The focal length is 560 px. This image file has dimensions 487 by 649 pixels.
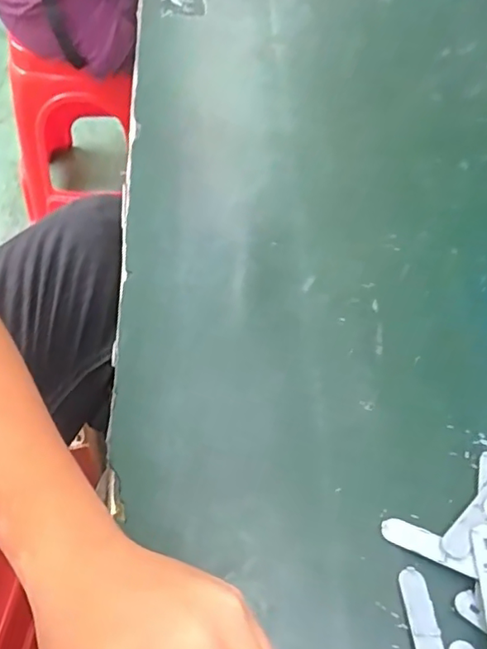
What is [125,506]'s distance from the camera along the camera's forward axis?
0.317 metres

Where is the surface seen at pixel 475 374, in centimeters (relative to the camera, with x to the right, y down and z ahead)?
(15.1, 3.9, 39.9)

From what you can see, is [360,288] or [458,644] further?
[360,288]

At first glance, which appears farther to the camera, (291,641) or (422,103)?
(422,103)

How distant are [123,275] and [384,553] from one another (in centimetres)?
26.3

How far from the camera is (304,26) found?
2.117 ft

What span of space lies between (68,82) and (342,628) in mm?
1148

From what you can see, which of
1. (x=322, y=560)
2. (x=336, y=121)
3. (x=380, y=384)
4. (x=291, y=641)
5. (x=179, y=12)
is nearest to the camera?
(x=291, y=641)

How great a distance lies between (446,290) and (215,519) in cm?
24.0

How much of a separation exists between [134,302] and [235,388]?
100 mm

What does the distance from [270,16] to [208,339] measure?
39.4 centimetres

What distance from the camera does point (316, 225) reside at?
18.48 inches

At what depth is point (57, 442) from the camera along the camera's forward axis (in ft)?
0.930

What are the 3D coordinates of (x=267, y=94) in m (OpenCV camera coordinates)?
(0.016, -0.201, 0.572)

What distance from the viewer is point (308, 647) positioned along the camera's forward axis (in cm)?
27.9

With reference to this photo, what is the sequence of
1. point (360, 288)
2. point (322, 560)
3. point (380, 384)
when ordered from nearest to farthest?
1. point (322, 560)
2. point (380, 384)
3. point (360, 288)

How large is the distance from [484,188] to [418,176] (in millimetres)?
51

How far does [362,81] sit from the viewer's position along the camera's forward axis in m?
0.583

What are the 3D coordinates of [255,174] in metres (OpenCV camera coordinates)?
(0.006, -0.117, 0.502)

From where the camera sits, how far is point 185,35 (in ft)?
2.115

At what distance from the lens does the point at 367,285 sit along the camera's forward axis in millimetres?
437

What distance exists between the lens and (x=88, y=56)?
1.098 m

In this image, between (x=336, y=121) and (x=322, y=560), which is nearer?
(x=322, y=560)
